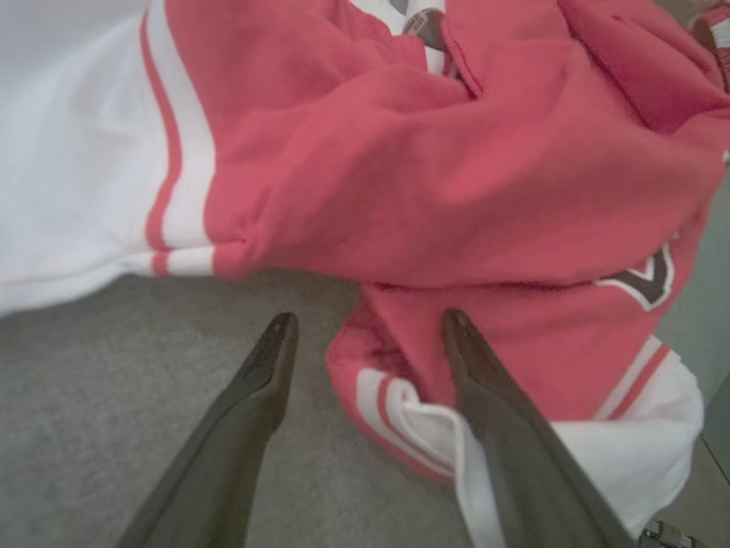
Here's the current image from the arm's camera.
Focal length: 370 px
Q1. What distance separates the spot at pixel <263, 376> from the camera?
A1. 8.0 cm.

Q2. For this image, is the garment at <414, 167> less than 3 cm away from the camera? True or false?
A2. False.

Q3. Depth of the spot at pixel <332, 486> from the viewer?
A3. 10.5 cm.

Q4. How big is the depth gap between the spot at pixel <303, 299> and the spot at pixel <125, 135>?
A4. 2.2 cm.

